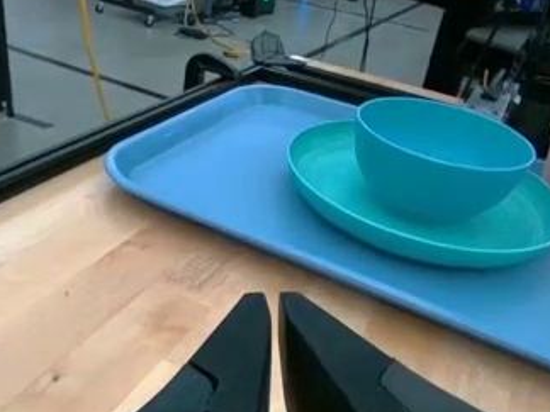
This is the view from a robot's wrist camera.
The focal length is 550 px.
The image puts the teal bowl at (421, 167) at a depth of 418 millimeters.
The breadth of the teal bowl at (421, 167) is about 137 millimeters.
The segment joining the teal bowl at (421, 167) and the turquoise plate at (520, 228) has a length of 132 millimeters.
